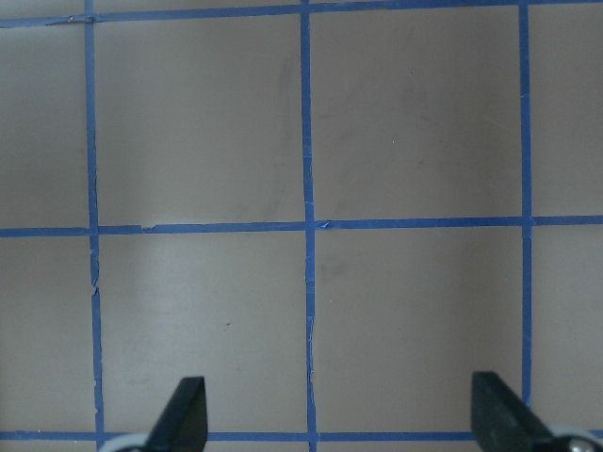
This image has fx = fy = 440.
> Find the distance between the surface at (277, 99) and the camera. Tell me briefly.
Roughly 48.3 centimetres.
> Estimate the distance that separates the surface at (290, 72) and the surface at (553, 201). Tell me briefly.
Close to 32.0 centimetres.
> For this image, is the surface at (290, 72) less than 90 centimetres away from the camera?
Yes.
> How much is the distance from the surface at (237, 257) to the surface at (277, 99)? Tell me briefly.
Close to 18.1 centimetres.
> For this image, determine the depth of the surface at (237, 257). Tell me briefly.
Close to 49.0 centimetres.
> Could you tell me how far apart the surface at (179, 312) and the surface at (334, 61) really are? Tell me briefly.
32.8 centimetres
